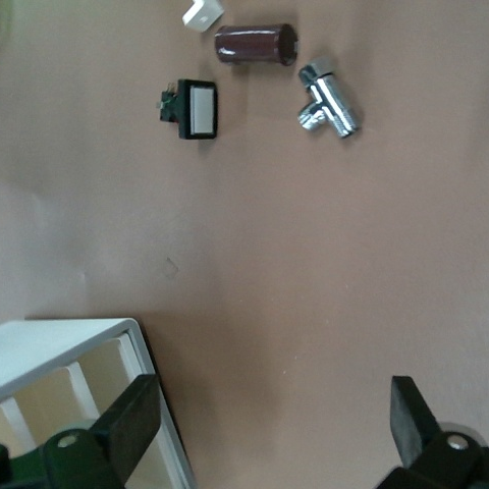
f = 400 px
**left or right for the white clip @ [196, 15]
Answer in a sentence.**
The lateral correction needed for the white clip @ [196, 15] is to the left.

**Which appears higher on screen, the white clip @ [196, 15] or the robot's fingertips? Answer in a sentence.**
The white clip @ [196, 15] is higher in the photo.

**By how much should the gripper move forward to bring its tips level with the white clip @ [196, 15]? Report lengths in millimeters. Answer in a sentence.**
The forward offset of the white clip @ [196, 15] from the gripper's fingertips along the gripper's axis is 175 millimeters.

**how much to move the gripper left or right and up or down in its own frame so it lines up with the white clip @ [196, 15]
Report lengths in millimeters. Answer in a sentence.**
The sideways and vertical offset from the gripper's axis to the white clip @ [196, 15] is 74 millimeters left and 237 millimeters up.

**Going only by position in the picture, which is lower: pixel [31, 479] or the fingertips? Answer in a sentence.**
In the picture, pixel [31, 479] appears lower than the fingertips.

